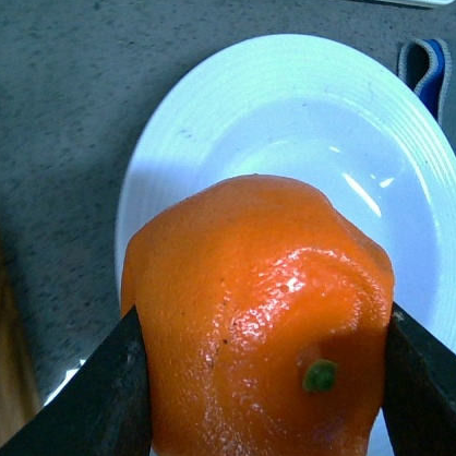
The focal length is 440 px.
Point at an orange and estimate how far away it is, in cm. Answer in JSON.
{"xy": [260, 328], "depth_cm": 7.9}
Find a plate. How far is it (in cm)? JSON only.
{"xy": [311, 135], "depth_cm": 23.8}
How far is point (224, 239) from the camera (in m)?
0.083
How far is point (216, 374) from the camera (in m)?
0.078
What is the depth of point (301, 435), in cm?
8.5
